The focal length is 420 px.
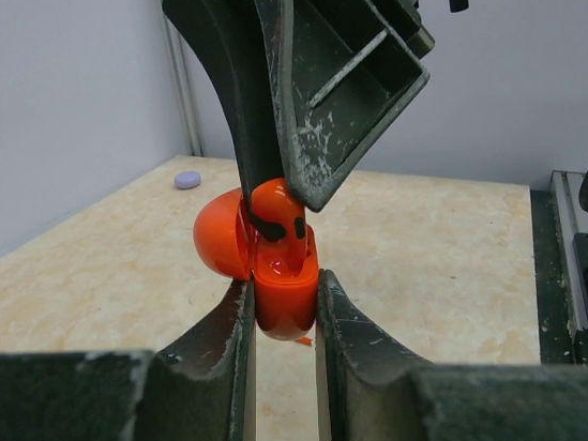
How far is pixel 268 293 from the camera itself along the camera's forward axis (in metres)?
0.122

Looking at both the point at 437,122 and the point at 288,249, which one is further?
the point at 437,122

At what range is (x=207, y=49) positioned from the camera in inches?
6.69

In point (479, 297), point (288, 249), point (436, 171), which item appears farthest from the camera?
point (436, 171)

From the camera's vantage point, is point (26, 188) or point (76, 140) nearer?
point (26, 188)

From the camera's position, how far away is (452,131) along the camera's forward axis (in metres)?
0.730

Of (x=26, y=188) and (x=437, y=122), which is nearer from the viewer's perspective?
(x=26, y=188)

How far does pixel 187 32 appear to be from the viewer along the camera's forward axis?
175 millimetres

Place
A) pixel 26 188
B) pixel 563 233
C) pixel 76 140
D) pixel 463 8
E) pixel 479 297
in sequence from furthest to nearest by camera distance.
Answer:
1. pixel 76 140
2. pixel 26 188
3. pixel 563 233
4. pixel 479 297
5. pixel 463 8

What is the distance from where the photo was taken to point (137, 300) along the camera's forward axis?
1.626ft

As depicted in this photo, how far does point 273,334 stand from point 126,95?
0.781 meters

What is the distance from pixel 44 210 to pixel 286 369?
0.518 meters

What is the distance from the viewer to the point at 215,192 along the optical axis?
751mm

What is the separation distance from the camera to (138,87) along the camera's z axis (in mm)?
816

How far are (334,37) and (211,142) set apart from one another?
84.2cm

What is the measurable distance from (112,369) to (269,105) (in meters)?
0.134

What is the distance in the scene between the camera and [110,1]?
2.384ft

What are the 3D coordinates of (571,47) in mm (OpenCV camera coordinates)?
(402, -251, 610)

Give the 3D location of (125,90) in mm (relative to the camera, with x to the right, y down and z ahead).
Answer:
(-319, -246, 787)

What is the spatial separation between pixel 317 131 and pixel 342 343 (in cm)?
7.1

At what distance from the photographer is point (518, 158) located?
709 millimetres

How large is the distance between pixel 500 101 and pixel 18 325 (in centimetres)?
75.2

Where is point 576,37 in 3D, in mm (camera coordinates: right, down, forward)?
(404, -261, 602)
